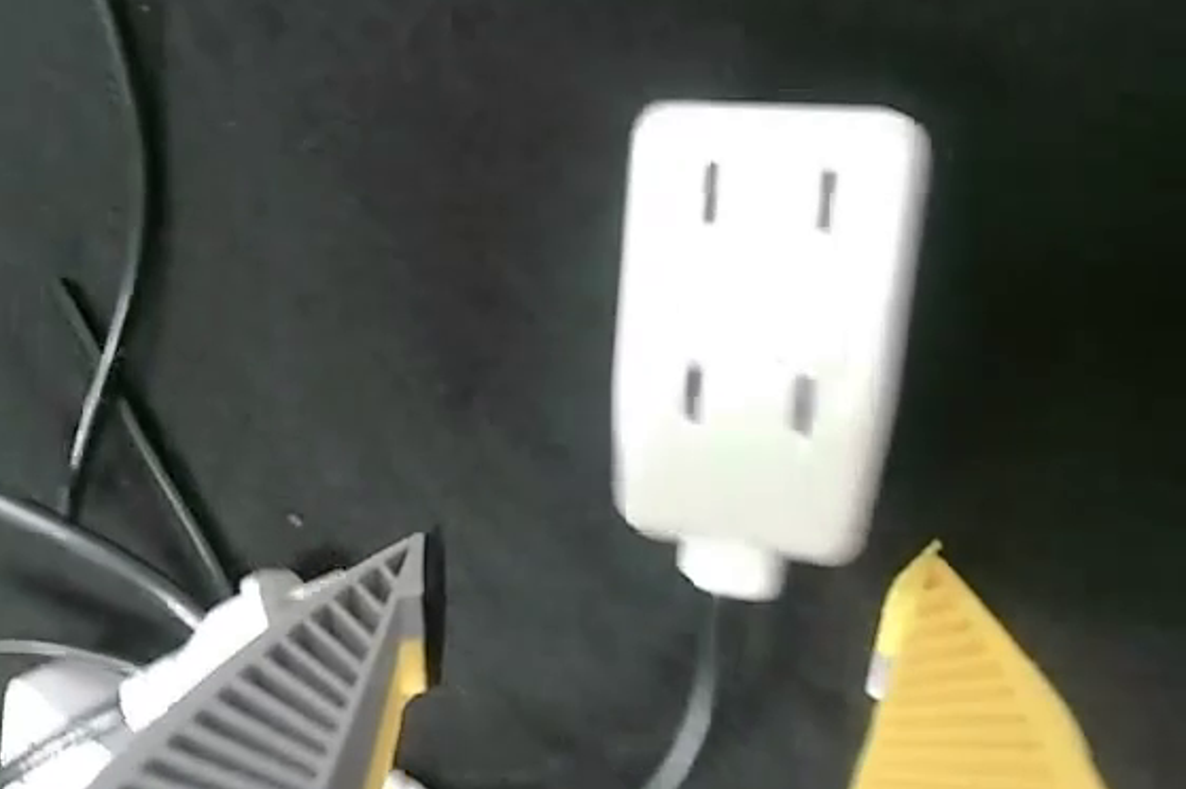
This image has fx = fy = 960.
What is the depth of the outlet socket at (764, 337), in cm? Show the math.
Real size ≈ 5.9 cm
Edges: (742, 599), (784, 104)
Size in the image = √((784 - 742)² + (599 - 104)²) = 497 px
Distance = focal length · real size / size in the image = 960 · 5.9 / 497 = 11.4 cm
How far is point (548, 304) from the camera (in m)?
0.150
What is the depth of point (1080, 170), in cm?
11.2
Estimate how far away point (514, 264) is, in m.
0.152
